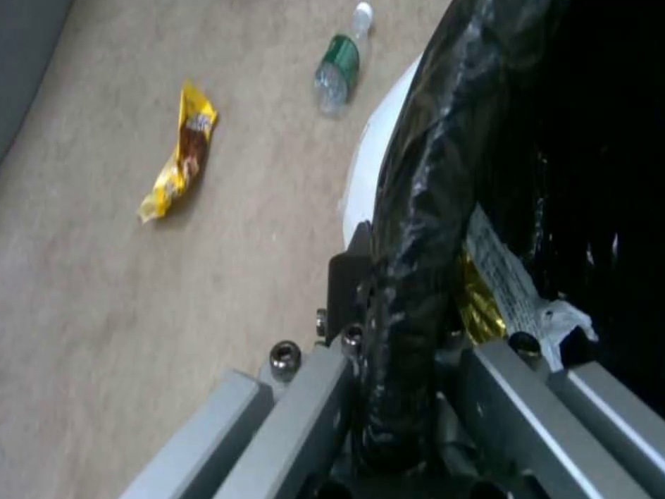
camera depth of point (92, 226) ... 55.4 centimeters
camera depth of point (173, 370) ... 45.6 centimeters
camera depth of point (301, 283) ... 47.3 centimeters
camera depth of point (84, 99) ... 66.2 centimeters
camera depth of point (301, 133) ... 56.4 centimeters
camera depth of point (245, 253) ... 50.1 centimeters
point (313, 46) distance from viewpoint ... 63.4 centimeters
